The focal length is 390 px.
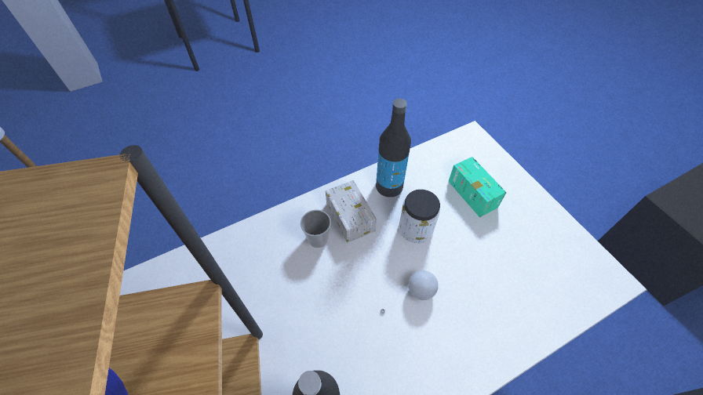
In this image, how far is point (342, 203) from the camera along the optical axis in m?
0.988

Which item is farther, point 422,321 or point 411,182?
point 411,182

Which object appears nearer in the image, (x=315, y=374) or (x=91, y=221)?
(x=91, y=221)

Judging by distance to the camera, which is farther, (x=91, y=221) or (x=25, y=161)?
(x=25, y=161)

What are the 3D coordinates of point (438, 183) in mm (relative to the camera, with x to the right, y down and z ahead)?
(244, -38, 1099)

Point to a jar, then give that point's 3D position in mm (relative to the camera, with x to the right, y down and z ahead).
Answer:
[419, 215], at (155, 42, 896)

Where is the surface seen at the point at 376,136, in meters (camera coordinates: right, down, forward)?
(0.127, -0.313, 2.028)

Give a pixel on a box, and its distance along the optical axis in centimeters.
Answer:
(476, 186), 100.2 centimeters

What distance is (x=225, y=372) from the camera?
80.4 cm

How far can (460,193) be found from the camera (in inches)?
42.18

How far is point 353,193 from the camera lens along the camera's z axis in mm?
1006

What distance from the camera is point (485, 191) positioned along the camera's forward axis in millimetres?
993

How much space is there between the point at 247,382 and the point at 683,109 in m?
2.564

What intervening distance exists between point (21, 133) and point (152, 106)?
2.156 ft

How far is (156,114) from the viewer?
6.977ft

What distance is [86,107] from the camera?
7.088 feet

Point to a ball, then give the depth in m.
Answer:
(423,284), 0.862 m

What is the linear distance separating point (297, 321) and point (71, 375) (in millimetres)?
645

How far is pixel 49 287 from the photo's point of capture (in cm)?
29.4

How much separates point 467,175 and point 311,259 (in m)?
0.455
